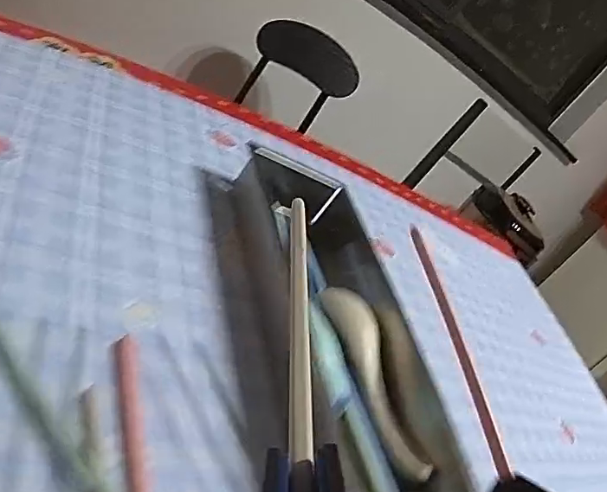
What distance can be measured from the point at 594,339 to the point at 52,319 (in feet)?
6.37

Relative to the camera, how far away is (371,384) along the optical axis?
30.9 centimetres

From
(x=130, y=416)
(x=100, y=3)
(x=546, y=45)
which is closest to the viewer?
(x=130, y=416)

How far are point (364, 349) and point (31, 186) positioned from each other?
22.2 centimetres

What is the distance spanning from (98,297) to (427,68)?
4.461 ft

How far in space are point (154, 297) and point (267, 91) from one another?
1134 millimetres

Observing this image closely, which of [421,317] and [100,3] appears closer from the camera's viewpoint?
[421,317]

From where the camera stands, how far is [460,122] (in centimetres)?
156.5

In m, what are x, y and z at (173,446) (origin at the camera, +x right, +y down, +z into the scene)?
(-0.056, 0.085, 0.213)

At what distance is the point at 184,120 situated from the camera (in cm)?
45.8

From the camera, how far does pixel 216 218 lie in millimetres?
370

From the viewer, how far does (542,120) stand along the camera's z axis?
1750 millimetres

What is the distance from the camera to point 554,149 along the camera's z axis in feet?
5.65

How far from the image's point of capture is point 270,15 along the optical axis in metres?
1.21

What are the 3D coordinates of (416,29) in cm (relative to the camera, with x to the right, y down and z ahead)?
(29.4, -58.4, 132.0)

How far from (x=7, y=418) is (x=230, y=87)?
1.23 m

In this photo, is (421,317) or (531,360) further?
(531,360)

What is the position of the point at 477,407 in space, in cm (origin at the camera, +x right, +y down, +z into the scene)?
(14.0, 12.5, 39.5)

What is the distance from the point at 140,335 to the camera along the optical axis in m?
0.25

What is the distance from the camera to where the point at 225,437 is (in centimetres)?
23.4

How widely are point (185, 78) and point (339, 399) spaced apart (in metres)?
1.14

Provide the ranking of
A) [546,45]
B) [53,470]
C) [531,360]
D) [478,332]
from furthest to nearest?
[546,45]
[531,360]
[478,332]
[53,470]

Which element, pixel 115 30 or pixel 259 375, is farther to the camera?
pixel 115 30
